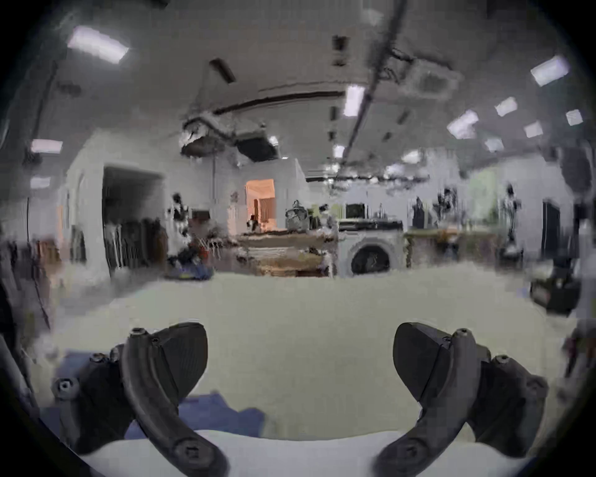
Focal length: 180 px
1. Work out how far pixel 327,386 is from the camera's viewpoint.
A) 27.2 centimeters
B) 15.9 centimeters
A
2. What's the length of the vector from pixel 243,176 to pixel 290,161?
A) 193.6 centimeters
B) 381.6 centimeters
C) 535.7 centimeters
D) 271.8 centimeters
A
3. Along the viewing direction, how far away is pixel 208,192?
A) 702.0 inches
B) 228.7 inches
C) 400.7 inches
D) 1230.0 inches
B
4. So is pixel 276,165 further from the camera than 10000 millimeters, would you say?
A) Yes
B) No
B
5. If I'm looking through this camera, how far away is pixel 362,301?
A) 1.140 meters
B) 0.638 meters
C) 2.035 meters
B
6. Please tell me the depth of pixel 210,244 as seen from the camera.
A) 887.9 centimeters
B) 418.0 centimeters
B
